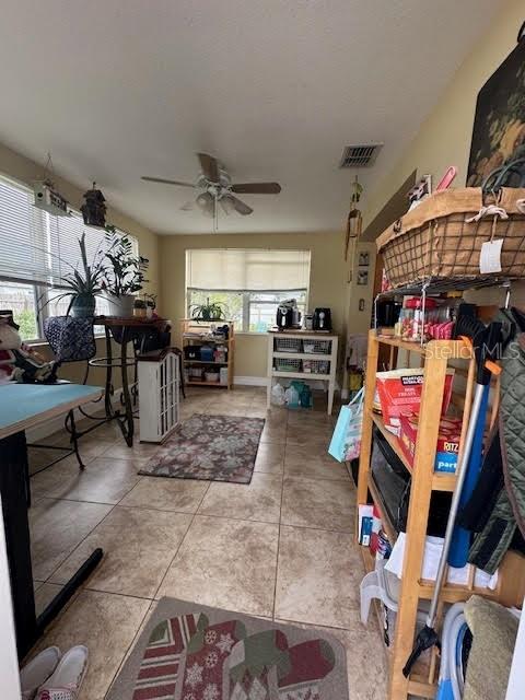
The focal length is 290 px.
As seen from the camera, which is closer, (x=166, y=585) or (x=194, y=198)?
(x=166, y=585)

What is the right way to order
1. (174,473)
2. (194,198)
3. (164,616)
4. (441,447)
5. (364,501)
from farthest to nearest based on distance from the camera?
1. (194,198)
2. (174,473)
3. (364,501)
4. (164,616)
5. (441,447)

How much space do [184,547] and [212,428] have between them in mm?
1514

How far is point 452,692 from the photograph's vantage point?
0.73 m

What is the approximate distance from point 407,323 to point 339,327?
349 cm

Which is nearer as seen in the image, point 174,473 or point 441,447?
point 441,447

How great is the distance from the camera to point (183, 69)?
58.5 inches

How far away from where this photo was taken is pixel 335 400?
4.09m

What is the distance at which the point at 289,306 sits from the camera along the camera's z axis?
13.2 feet

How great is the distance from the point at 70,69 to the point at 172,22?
0.67m

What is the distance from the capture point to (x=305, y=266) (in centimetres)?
451

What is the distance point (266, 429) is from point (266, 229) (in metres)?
2.87

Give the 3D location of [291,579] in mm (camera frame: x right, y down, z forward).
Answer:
(134, 1056, 1324)

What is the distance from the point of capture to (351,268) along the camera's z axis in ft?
12.9

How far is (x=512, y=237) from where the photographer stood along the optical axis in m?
0.63

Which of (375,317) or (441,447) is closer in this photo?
(441,447)

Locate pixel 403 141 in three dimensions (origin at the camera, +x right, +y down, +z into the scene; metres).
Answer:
(0.98, -1.46, 2.01)

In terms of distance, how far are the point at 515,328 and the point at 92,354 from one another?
2807 mm

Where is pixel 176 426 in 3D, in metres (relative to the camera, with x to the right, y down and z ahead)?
(-0.88, 0.78, 2.94)

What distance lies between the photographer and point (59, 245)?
283cm

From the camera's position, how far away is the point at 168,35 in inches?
51.5

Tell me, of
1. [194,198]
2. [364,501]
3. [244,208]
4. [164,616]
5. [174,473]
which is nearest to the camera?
[164,616]

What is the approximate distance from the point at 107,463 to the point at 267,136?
272cm
